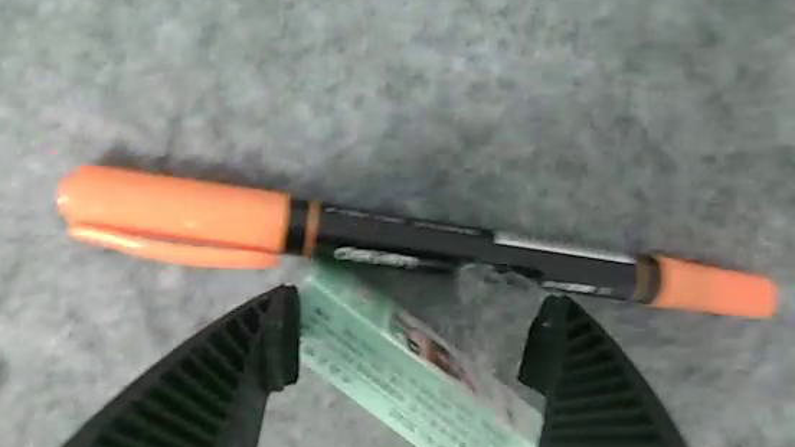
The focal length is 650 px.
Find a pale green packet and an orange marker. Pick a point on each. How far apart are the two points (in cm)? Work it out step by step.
Pale green packet: at (365, 343), depth ≈ 12.4 cm
Orange marker: at (147, 215), depth ≈ 11.6 cm
Offset in the image plane ≈ 4.6 cm
Depth offset = 12.4 − 11.6 = 0.8 cm
Distance = √(offset in the image plane² + depth offset²) = √(4.6² + 0.8²) = 4.7 cm
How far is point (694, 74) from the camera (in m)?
0.128
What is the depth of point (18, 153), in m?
0.123
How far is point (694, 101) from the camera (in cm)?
12.9
